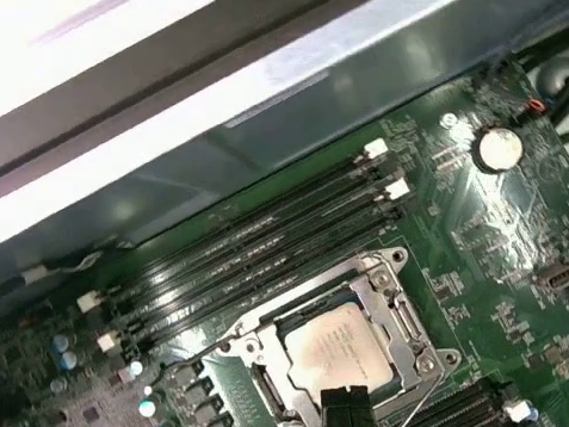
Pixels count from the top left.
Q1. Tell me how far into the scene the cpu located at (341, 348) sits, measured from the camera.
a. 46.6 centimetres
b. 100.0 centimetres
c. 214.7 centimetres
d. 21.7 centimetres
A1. d

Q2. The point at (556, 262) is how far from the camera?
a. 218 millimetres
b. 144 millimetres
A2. a

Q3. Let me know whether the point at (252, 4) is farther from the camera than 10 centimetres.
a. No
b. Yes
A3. a

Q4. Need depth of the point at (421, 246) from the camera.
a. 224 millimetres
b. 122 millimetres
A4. a

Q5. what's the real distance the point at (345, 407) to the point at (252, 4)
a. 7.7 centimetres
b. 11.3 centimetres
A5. b

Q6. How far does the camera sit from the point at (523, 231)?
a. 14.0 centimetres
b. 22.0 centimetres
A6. b

